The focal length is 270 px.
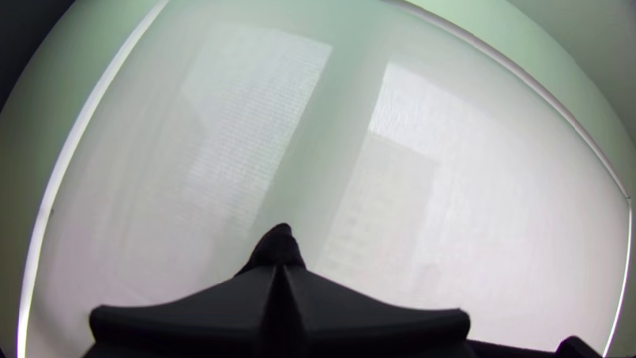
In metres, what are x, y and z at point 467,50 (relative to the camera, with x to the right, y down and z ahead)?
(0.378, -0.316, 0.547)

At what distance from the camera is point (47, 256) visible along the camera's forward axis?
1.213 ft

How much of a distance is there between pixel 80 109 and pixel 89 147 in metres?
0.116

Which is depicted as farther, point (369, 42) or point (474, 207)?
point (369, 42)

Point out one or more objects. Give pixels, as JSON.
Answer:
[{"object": "t-shirt", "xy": [277, 249]}]

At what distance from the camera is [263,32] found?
0.530 m

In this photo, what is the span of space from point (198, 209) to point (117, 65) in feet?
1.457

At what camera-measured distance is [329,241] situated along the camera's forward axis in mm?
439

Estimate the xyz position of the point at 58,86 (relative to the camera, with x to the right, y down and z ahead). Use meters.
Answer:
(-0.704, -0.285, 0.467)

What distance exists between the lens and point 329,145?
47.6cm

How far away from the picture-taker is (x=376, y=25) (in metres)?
0.545

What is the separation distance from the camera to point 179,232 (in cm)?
42.2

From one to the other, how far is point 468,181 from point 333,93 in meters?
0.310

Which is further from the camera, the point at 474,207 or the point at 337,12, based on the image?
the point at 337,12

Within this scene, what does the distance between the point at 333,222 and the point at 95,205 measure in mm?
476

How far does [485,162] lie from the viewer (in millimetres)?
486

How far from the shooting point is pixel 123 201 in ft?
1.394
